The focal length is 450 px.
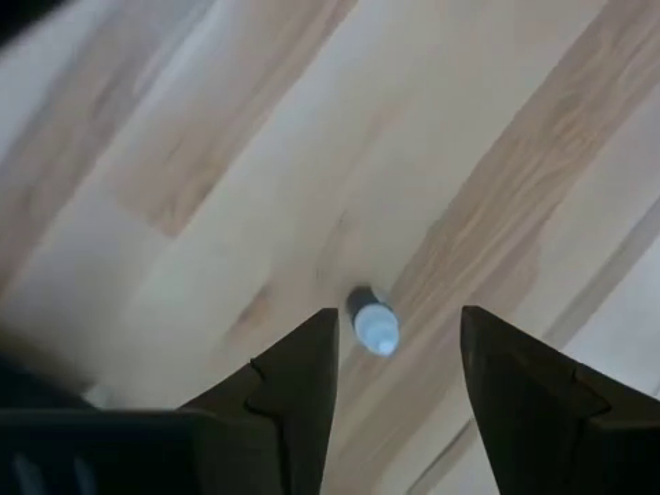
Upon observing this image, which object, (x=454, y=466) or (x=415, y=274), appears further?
(x=454, y=466)

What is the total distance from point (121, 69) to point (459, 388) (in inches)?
8.61

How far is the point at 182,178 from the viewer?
0.197 meters

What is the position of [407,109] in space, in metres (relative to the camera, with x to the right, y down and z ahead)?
(0.035, -0.062, 0.200)

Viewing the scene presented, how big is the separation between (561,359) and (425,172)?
0.145 m

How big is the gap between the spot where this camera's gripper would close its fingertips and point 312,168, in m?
0.112

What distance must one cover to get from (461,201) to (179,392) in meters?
0.164

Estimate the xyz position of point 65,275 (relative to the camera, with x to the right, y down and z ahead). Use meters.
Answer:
(-0.115, 0.012, 0.201)

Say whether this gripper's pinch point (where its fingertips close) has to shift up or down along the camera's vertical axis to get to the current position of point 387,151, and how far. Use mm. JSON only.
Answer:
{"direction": "up", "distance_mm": 64}

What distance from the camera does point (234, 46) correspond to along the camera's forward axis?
188mm

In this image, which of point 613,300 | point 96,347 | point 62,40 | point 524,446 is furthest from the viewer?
point 613,300

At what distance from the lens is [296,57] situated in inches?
7.51

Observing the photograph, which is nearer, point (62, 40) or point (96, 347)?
point (62, 40)

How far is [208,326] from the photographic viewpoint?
213 mm

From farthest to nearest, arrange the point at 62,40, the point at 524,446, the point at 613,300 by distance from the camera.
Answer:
the point at 613,300, the point at 62,40, the point at 524,446

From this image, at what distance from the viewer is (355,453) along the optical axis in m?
0.236

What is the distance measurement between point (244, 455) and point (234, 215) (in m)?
0.163

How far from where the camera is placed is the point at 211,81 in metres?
0.190

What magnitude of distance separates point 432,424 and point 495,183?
13.2cm

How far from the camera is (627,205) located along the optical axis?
0.220 meters

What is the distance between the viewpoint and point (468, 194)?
211mm

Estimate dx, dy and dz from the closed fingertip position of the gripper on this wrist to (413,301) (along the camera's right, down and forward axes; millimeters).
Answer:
(23, 7, 112)

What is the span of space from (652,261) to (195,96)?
24.5 centimetres

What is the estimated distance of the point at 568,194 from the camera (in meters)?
0.216

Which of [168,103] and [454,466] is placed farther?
[454,466]

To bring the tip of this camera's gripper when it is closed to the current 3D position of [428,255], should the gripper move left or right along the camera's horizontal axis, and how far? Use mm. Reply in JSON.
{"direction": "right", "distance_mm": 30}

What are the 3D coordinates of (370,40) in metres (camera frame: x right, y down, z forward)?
(0.018, -0.090, 0.192)
